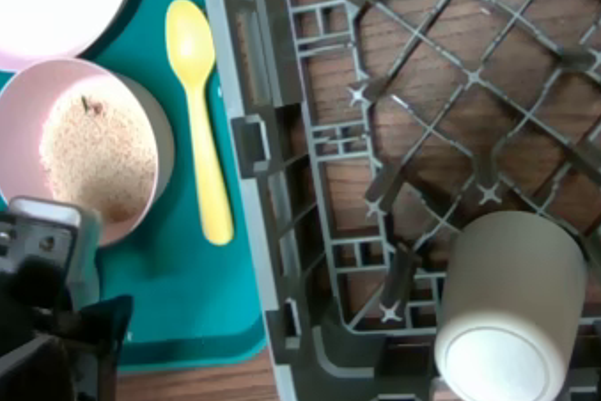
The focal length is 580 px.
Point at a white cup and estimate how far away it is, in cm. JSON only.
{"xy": [516, 268], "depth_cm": 26.9}
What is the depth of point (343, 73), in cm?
34.6
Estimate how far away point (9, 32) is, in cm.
39.5
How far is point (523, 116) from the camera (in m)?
0.324
